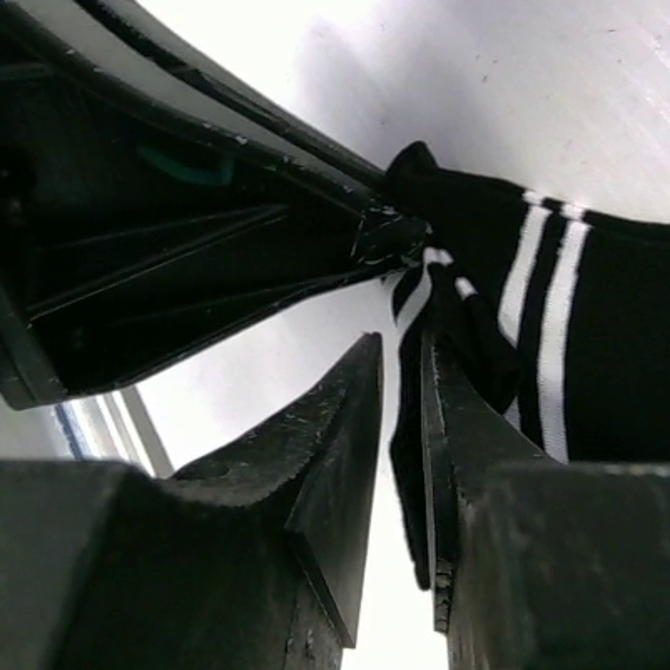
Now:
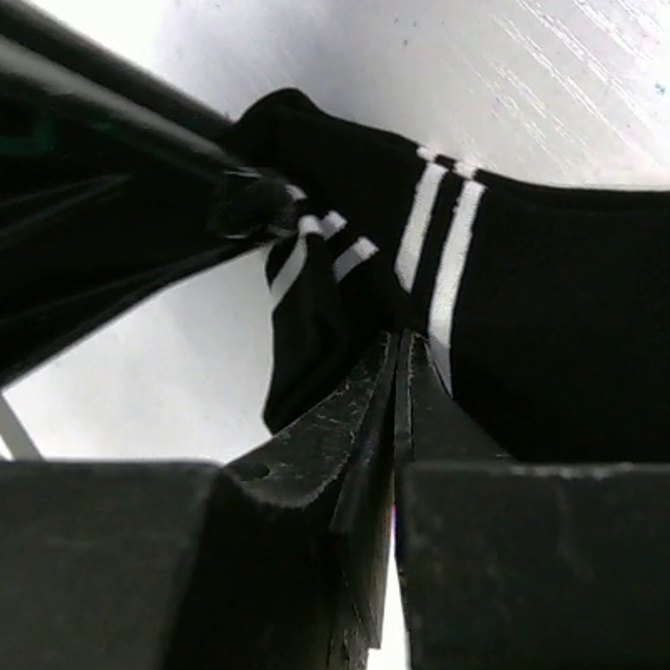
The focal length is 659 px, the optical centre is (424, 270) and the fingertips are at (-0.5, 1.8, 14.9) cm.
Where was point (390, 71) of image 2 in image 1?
[469, 106]
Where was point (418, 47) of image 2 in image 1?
[497, 84]
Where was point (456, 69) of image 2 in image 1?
[532, 108]
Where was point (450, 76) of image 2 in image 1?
[526, 115]
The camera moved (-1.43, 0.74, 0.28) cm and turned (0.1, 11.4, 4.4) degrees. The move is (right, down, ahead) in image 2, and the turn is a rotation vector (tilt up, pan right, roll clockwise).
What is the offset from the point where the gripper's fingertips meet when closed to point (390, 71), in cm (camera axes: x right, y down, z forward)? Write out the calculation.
Match in image 1: (469, 106)
Lens distortion: small
With the camera's turn undone = (469, 106) rotated by (-0.1, -11.4, -4.4) degrees = (325, 108)
Shift in x = 325 - 390 = -65 px
Pixels from centre = 325 - 424 = -99 px
Depth = (focal length × move right - pixels from centre × move ahead) / shift = (659 × (-1.43) - (-99) × 0.28) / (-65) = (-942.37 - (-27.72)) / (-65) = -914.65 / (-65) = 14.1 cm
Right of the camera = (x - centre x) × depth / focal length = (390 - 424) × 14.1 / 659 = -0.7 cm
Down from the camera = (y - centre y) × depth / focal length = (71 - 270) × 14.1 / 659 = -4.3 cm
Offset = (right, down, depth) - fingertips = (-0.7, -4.3, 14.1) - (-0.5, 1.8, 14.9) = (-0.2, -6.1, -0.8) cm
Would the fingertips close on that exact spot? no
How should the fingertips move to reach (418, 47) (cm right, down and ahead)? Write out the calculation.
Match in image 1: (497, 84)
Lens distortion: small
With the camera's turn undone = (497, 84) rotated by (-0.1, -11.4, -4.4) degrees = (351, 85)
Shift in x = 351 - 418 = -67 px
Pixels from centre = 351 - 424 = -73 px
Depth = (focal length × move right - pixels from centre × move ahead) / shift = (659 × (-1.43) - (-73) × 0.28) / (-67) = (-942.37 - (-20.44)) / (-67) = -921.93 / (-67) = 13.8 cm
Right of the camera = (x - centre x) × depth / focal length = (418 - 424) × 13.8 / 659 = -0.1 cm
Down from the camera = (y - centre y) × depth / focal length = (47 - 270) × 13.8 / 659 = -4.7 cm
Offset = (right, down, depth) - fingertips = (-0.1, -4.7, 13.8) - (-0.5, 1.8, 14.9) = (0.4, -6.5, -1.1) cm
Would the fingertips close on that exact spot? no
